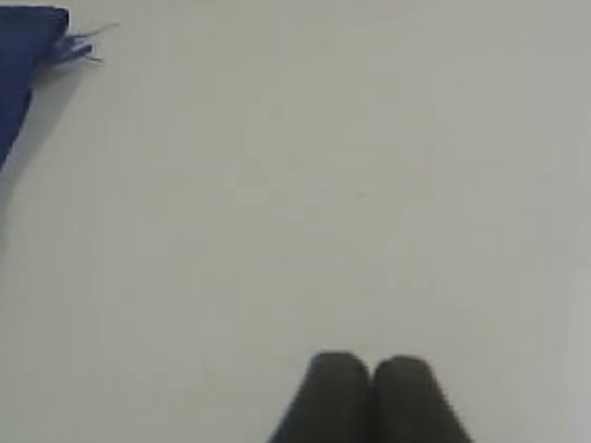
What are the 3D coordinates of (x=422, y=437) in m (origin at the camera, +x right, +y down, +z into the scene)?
(0.012, 0.020, 0.096)

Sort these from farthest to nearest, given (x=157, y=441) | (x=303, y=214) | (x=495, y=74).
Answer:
(x=495, y=74), (x=303, y=214), (x=157, y=441)

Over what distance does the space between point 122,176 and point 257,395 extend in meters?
0.118

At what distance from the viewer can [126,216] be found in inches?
14.96

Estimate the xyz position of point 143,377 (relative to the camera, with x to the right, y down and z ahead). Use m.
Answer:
(-0.046, 0.047, 0.323)

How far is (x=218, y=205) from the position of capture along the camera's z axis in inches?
15.18

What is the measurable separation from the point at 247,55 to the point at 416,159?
0.104 meters

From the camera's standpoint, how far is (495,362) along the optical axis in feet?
1.085

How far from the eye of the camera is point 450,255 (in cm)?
36.9

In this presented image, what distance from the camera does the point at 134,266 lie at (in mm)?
359

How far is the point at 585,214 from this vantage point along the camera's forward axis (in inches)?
15.29

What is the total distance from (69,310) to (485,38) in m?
0.248

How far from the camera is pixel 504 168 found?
409 millimetres

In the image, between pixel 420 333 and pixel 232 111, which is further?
pixel 232 111

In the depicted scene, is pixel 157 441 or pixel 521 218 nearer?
pixel 157 441

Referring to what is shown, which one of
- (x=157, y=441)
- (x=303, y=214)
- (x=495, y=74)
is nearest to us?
(x=157, y=441)

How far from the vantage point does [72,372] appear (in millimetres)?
323

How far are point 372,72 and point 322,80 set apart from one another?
0.079 feet

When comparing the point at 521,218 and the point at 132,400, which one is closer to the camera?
the point at 132,400

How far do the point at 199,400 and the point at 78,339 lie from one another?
4.6 cm

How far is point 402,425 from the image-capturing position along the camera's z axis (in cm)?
9.8

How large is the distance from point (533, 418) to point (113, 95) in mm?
225

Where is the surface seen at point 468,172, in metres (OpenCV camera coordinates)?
(0.069, -0.020, 0.406)
